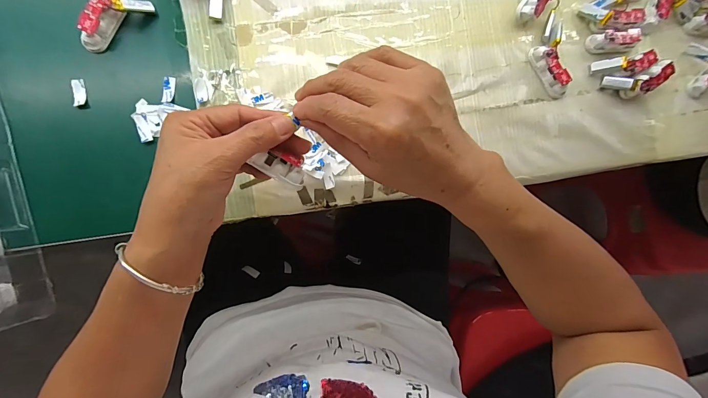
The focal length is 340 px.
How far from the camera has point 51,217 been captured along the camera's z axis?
313mm

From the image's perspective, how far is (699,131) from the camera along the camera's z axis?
16.45 inches

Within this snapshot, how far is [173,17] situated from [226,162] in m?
0.220

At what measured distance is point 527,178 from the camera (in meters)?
0.378

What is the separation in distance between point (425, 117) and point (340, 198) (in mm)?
161

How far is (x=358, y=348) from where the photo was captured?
34.7 centimetres

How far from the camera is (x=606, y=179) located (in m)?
0.786

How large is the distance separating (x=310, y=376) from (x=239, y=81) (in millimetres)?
289

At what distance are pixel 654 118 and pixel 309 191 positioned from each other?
1.382ft

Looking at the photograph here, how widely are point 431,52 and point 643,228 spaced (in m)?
0.700

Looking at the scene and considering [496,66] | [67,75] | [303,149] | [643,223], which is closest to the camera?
[303,149]

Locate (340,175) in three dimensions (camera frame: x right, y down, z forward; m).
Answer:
(-0.014, -0.025, 0.347)

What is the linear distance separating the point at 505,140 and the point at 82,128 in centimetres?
43.3

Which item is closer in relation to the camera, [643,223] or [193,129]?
[193,129]

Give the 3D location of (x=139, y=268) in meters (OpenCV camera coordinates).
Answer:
(-0.142, 0.046, 0.224)

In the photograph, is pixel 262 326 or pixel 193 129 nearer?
pixel 193 129

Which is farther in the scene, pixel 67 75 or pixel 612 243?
pixel 612 243

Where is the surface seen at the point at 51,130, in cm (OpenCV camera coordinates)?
(-28.3, -6.5, 31.6)

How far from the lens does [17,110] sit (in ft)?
1.025

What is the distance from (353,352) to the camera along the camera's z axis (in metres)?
0.342

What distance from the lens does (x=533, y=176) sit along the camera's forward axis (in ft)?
1.237

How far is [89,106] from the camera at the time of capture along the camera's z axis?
324 millimetres

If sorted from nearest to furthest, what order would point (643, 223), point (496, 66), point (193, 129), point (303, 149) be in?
point (193, 129) → point (303, 149) → point (496, 66) → point (643, 223)
